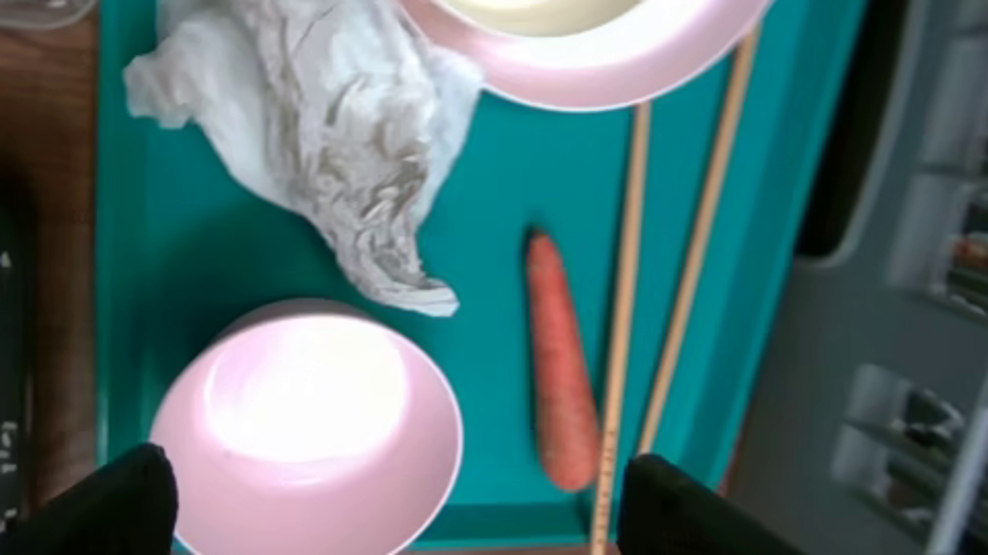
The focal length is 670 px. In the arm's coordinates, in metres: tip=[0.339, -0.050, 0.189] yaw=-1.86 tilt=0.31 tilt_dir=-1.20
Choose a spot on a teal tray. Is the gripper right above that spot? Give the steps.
Teal tray: pixel (204, 253)
Spot straight below the gripper: (283, 208)
Error right in the image: about -0.033 m
Error up in the image: about -0.017 m
Image right, in the arm's axes = (cos(yaw), sin(yaw)) = (cos(-1.86), sin(-1.86)) = (-0.285, -0.958)
Image up, in the arm's axes = (-sin(yaw), cos(yaw)) = (0.958, -0.285)
Move = error right * image right + error up * image up = -0.033 * (-0.285, -0.958) + (-0.017) * (0.958, -0.285) = (-0.007, 0.036) m
New position = tip + move = (0.339, -0.050) + (-0.007, 0.036) = (0.332, -0.014) m
Distance to move = sqrt((-0.007)^2 + 0.036^2) = 0.037 m
Lined up (within 0.02 m)? 0.037 >= 0.02, so no
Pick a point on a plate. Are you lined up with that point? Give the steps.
Plate: pixel (600, 68)
Spot straight below the gripper: (283, 208)
Error right in the image: about 0.128 m
Error up in the image: about 0.056 m
Image right, in the arm's axes = (cos(yaw), sin(yaw)) = (cos(-1.86), sin(-1.86)) = (-0.285, -0.958)
Image up, in the arm's axes = (-sin(yaw), cos(yaw)) = (0.958, -0.285)
Move = error right * image right + error up * image up = 0.128 * (-0.285, -0.958) + 0.056 * (0.958, -0.285) = (0.017, -0.139) m
New position = tip + move = (0.339, -0.050) + (0.017, -0.139) = (0.356, -0.189) m
Distance to move = sqrt(0.017^2 + (-0.139)^2) = 0.140 m
Lined up (within 0.02 m)? 0.140 >= 0.02, so no
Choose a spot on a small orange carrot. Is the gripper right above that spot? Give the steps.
Small orange carrot: pixel (565, 399)
Spot straight below the gripper: (283, 208)
Error right in the image: about 0.120 m
Error up in the image: about -0.087 m
Image right, in the arm's axes = (cos(yaw), sin(yaw)) = (cos(-1.86), sin(-1.86)) = (-0.285, -0.958)
Image up, in the arm's axes = (-sin(yaw), cos(yaw)) = (0.958, -0.285)
Move = error right * image right + error up * image up = 0.120 * (-0.285, -0.958) + (-0.087) * (0.958, -0.285) = (-0.118, -0.090) m
New position = tip + move = (0.339, -0.050) + (-0.118, -0.090) = (0.221, -0.140) m
Distance to move = sqrt((-0.118)^2 + (-0.090)^2) = 0.148 m
Lined up (within 0.02 m)? 0.148 >= 0.02, so no
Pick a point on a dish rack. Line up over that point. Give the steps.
Dish rack: pixel (898, 465)
Spot straight below the gripper: (283, 208)
Error right in the image: about 0.245 m
Error up in the image: about -0.104 m
Image right, in the arm's axes = (cos(yaw), sin(yaw)) = (cos(-1.86), sin(-1.86)) = (-0.285, -0.958)
Image up, in the arm's axes = (-sin(yaw), cos(yaw)) = (0.958, -0.285)
Move = error right * image right + error up * image up = 0.245 * (-0.285, -0.958) + (-0.104) * (0.958, -0.285) = (-0.169, -0.205) m
New position = tip + move = (0.339, -0.050) + (-0.169, -0.205) = (0.170, -0.255) m
Distance to move = sqrt((-0.169)^2 + (-0.205)^2) = 0.266 m
Lined up before moving (within 0.02 m)? 0.266 >= 0.02, so no
